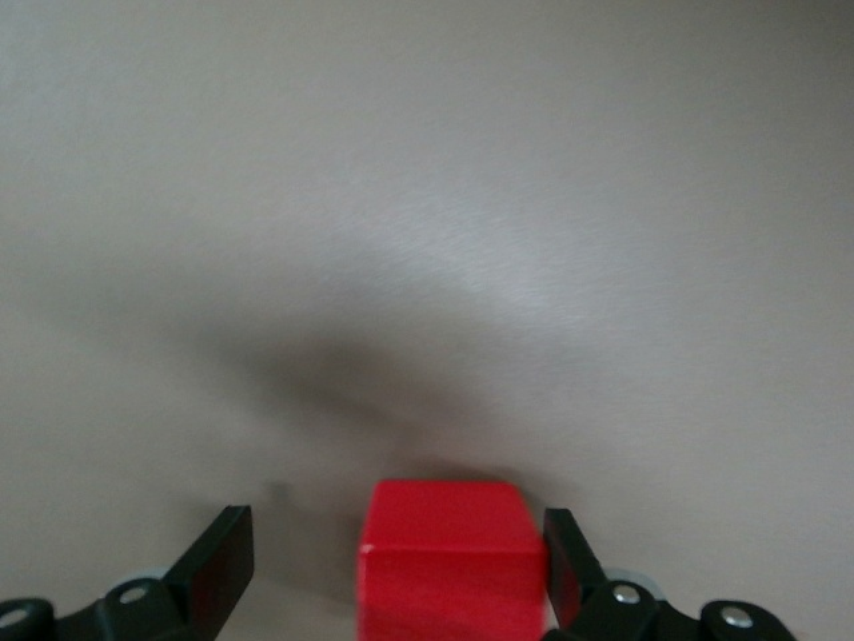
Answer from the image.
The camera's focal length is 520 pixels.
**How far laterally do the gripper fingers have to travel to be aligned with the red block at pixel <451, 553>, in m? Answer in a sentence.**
Taken left-right from the claw, the red block at pixel <451, 553> is located 0.016 meters to the right.

